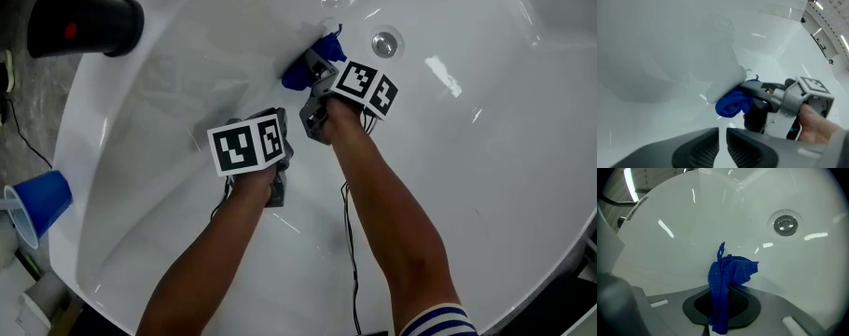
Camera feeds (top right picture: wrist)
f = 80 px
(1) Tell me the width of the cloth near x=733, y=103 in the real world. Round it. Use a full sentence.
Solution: The width across the cloth near x=733, y=103 works out to 0.05 meters.
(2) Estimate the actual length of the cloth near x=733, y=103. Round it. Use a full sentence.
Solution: The real-world length of the cloth near x=733, y=103 comes to approximately 0.08 meters.
